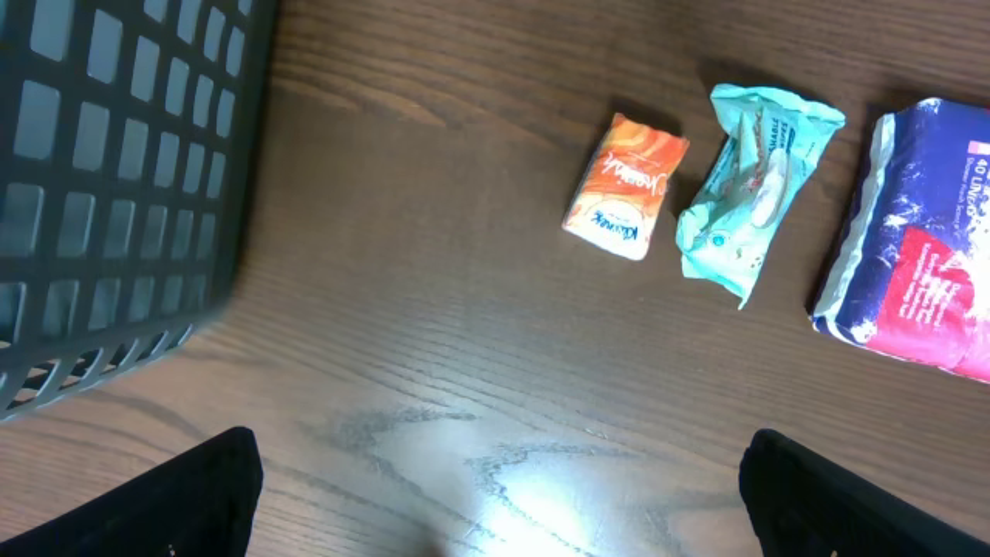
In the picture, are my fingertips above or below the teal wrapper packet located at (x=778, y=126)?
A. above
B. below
B
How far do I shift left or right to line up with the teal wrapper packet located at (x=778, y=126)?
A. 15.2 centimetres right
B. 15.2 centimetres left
A
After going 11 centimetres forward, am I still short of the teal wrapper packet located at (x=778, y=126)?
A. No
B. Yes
B
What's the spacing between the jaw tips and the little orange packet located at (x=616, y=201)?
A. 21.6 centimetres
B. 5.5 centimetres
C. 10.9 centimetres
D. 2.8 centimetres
A
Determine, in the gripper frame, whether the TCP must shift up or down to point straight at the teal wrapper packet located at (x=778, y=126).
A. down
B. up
B
